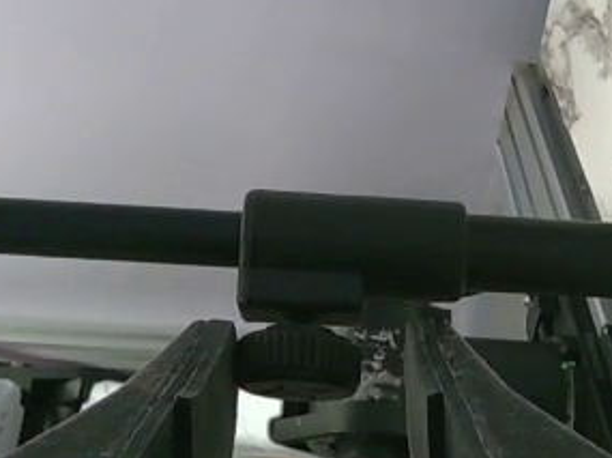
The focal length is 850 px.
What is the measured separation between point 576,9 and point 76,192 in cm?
44.3

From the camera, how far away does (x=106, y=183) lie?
726 millimetres

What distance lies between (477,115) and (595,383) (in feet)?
1.018

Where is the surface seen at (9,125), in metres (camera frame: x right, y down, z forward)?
(-0.239, -0.083, 0.696)

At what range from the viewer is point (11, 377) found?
59.3cm

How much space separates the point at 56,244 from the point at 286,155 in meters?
0.549

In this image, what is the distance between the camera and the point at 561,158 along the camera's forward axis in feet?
1.651

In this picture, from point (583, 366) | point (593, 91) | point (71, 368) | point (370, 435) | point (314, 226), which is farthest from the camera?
point (71, 368)

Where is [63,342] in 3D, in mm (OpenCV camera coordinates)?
(-227, 107, 806)

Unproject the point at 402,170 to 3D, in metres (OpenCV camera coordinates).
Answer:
(0.081, -0.048, 0.698)

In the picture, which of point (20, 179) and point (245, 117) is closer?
point (245, 117)

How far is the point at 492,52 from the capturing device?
626 millimetres

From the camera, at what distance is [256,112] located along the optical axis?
67.2cm

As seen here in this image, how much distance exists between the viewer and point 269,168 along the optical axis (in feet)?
2.313

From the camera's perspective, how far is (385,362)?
1.276ft

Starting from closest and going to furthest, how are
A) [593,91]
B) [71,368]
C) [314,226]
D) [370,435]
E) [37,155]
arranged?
[314,226]
[370,435]
[593,91]
[71,368]
[37,155]

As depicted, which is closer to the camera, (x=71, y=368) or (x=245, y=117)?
(x=71, y=368)

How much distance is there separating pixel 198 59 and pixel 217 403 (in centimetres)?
54.4

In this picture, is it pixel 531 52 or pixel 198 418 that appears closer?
pixel 198 418

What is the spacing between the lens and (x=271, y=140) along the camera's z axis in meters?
0.688

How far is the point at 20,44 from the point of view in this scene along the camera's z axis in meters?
0.649

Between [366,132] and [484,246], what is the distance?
20.94 inches

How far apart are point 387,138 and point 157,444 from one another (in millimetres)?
601
